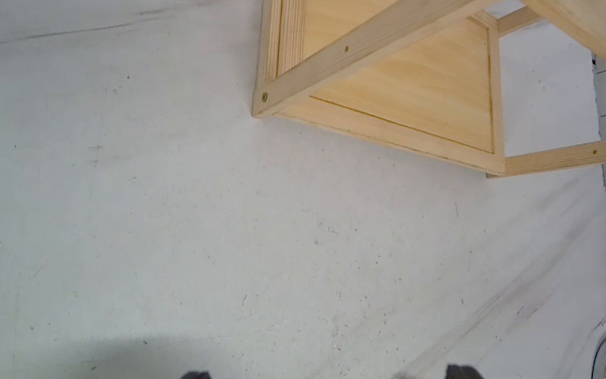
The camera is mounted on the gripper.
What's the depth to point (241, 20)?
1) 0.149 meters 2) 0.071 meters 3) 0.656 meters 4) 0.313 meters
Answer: 4
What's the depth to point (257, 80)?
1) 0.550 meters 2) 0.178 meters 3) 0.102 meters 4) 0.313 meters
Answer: 4
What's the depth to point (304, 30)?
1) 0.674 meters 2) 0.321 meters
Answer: 2
